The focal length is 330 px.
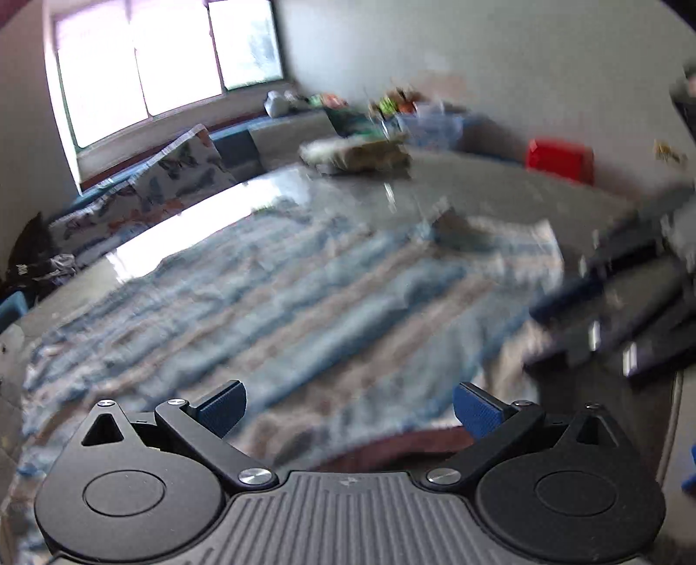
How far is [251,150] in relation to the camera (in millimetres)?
1885

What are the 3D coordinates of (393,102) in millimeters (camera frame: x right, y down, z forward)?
(286, -1362, 1856)

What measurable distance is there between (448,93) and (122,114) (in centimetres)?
250.2

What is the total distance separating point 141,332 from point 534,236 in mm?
390

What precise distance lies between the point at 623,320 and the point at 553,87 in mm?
1779

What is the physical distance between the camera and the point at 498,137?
61.51 inches

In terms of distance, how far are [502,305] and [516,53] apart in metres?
1.82

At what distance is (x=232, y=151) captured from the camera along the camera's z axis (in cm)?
181.0

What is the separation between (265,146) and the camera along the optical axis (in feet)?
6.17

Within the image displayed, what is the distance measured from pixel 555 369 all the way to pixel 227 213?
0.48 meters

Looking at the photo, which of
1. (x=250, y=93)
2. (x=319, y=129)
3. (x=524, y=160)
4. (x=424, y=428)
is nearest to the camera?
(x=424, y=428)

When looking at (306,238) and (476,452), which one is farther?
(306,238)

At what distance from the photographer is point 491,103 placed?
57.76 inches

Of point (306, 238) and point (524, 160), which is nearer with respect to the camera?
point (306, 238)

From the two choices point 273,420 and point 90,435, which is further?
point 273,420

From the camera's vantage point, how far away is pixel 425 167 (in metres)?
0.52

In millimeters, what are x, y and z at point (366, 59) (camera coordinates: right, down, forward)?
(119, -1824, 1892)

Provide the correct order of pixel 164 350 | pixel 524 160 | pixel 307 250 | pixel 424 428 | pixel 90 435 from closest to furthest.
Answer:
pixel 90 435 → pixel 424 428 → pixel 164 350 → pixel 307 250 → pixel 524 160

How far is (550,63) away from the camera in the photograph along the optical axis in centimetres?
105.4

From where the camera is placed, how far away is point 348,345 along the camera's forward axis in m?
0.21

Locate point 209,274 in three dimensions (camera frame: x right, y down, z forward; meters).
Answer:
(-0.152, -0.032, 0.322)

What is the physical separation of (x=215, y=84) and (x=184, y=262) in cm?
284.4

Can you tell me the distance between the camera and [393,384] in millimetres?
179
